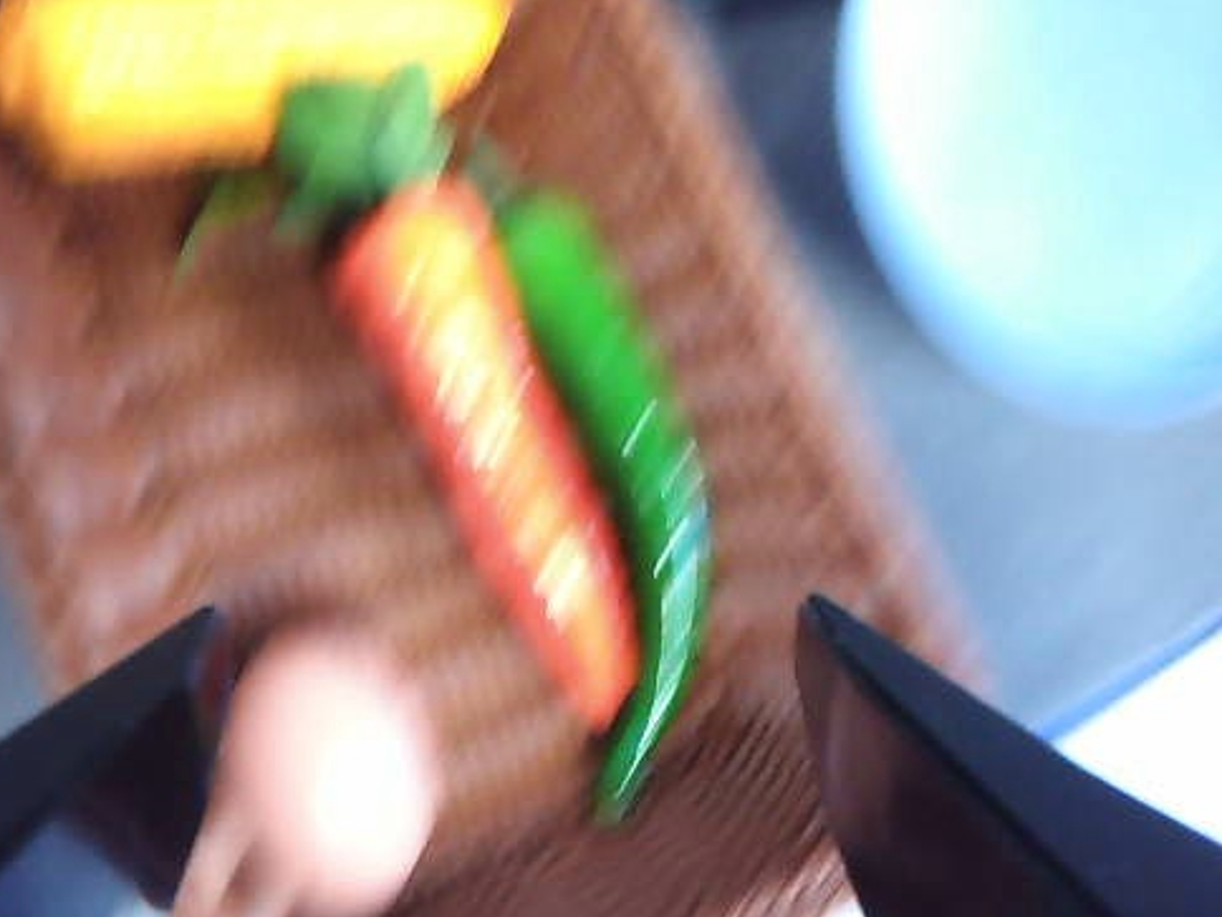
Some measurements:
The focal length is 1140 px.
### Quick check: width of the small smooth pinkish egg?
About 42mm, judging by the image.

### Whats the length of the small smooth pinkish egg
My estimate is 62mm.

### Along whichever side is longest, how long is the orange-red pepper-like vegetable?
That's around 145mm.

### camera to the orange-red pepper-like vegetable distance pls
Roughly 277mm from the viewpoint.

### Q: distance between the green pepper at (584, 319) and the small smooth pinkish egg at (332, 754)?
About 121mm.

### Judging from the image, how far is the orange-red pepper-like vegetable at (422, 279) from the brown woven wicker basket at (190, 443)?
Around 71mm, point to point.

